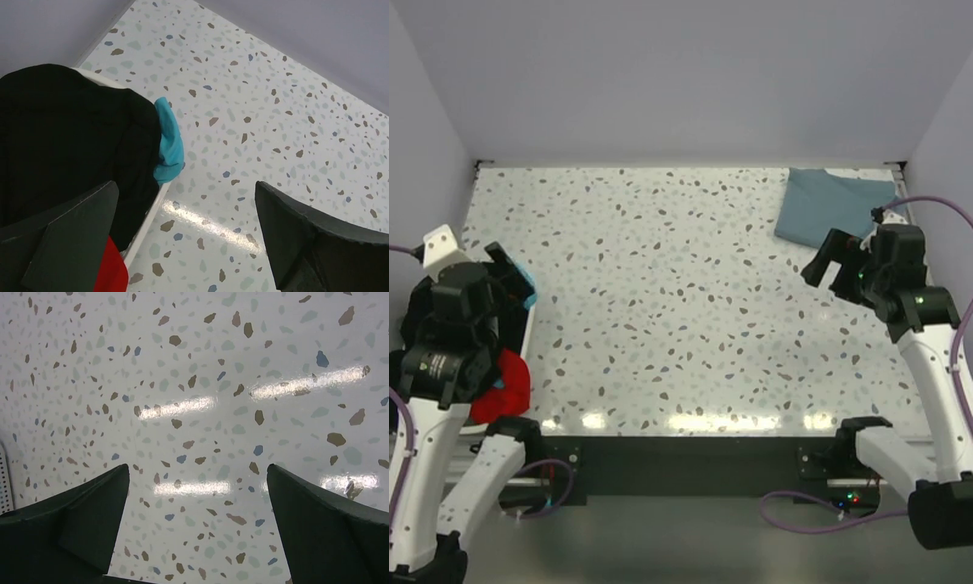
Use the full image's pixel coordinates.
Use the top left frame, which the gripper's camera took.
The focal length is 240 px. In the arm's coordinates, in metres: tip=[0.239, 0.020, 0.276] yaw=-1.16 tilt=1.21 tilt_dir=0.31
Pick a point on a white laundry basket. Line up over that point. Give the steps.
White laundry basket: at (145, 225)
Where the gripper would land: (153, 213)
Gap right in the image ≈ -0.009 m
Gap up in the image ≈ -0.015 m
Image right, in the arm's axes = (cos(yaw), sin(yaw)) = (cos(-1.16), sin(-1.16)) = (0.399, -0.917)
Image up, in the arm's axes = (-sin(yaw), cos(yaw)) = (0.917, 0.399)
Move = gap right * image right + gap up * image up = -0.009 * (0.399, -0.917) + (-0.015) * (0.917, 0.399) = (-0.017, 0.002) m
New position = tip + move = (0.239, 0.020) + (-0.017, 0.002) = (0.222, 0.022) m
Distance to move = sqrt((-0.017)^2 + 0.002^2) = 0.017 m
Lined up before the move (within 0.02 m)? 0.017 < 0.02, so yes
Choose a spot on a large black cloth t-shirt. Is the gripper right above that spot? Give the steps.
Large black cloth t-shirt: at (61, 134)
Where the gripper would land: (153, 213)
Gap right in the image ≈ -0.123 m
Gap up in the image ≈ 0.089 m
Image right, in the arm's axes = (cos(yaw), sin(yaw)) = (cos(-1.16), sin(-1.16)) = (0.399, -0.917)
Image up, in the arm's axes = (-sin(yaw), cos(yaw)) = (0.917, 0.399)
Move = gap right * image right + gap up * image up = -0.123 * (0.399, -0.917) + 0.089 * (0.917, 0.399) = (0.033, 0.148) m
New position = tip + move = (0.239, 0.020) + (0.033, 0.148) = (0.272, 0.168) m
Distance to move = sqrt(0.033^2 + 0.148^2) = 0.152 m
Lined up (within 0.02 m)? 0.152 >= 0.02, so no
